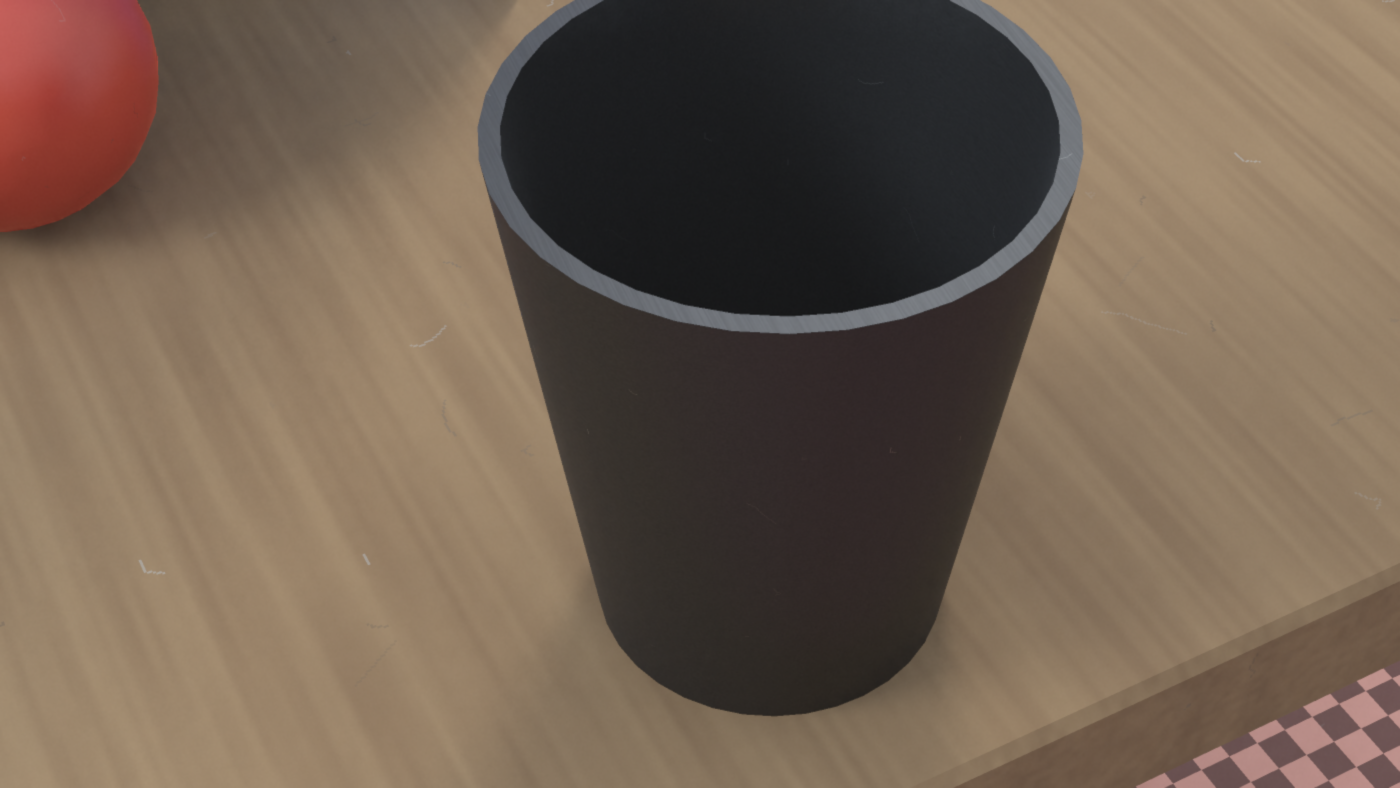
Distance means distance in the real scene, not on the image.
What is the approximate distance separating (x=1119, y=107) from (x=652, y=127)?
0.15 meters

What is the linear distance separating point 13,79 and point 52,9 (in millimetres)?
15

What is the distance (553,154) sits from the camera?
0.32 meters

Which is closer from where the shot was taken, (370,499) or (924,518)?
(924,518)

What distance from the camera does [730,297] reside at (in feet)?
1.17

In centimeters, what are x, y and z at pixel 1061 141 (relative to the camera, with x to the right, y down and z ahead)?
(4.8, -3.4, 29.1)

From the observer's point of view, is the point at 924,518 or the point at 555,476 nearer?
the point at 924,518

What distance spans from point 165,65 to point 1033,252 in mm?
246

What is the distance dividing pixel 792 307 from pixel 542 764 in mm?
84

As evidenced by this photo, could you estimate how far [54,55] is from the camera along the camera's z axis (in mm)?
390

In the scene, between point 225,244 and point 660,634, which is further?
point 225,244

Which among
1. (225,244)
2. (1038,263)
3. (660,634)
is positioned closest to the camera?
(1038,263)

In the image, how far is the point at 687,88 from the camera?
1.086ft

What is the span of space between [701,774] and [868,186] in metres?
0.09

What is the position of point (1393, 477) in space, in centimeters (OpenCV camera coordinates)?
(11.9, 1.4, 37.7)

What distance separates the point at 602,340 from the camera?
280mm

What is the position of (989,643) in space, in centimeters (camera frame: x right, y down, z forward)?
(4.7, 4.0, 35.2)

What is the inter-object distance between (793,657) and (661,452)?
0.170ft

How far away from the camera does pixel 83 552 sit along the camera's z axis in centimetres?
36.8

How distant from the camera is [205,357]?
1.312 ft

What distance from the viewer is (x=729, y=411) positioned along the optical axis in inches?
11.02

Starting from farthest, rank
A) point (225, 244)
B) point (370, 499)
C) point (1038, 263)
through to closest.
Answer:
point (225, 244) → point (370, 499) → point (1038, 263)

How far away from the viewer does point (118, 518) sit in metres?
0.37
